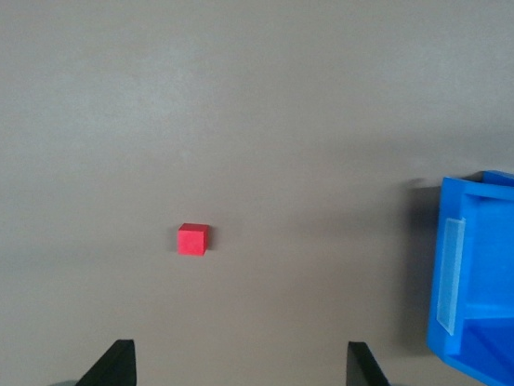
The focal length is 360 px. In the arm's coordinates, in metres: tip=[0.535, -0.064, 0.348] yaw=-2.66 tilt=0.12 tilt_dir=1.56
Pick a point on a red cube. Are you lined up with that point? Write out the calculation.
Red cube: pixel (191, 239)
Where the gripper would land: (267, 224)
Gap right in the image: about -0.099 m
Gap up in the image: about -0.015 m
Image right, in the arm's axes = (cos(yaw), sin(yaw)) = (cos(-2.66), sin(-2.66)) = (-0.886, -0.463)
Image up, in the arm's axes = (-sin(yaw), cos(yaw)) = (0.463, -0.886)
Move = gap right * image right + gap up * image up = -0.099 * (-0.886, -0.463) + (-0.015) * (0.463, -0.886) = (0.081, 0.059) m
Goal = tip + move = (0.535, -0.064) + (0.081, 0.059) = (0.616, -0.005) m
Distance to move = sqrt(0.081^2 + 0.059^2) = 0.100 m
Lined up (within 0.02 m)? 0.100 >= 0.02, so no
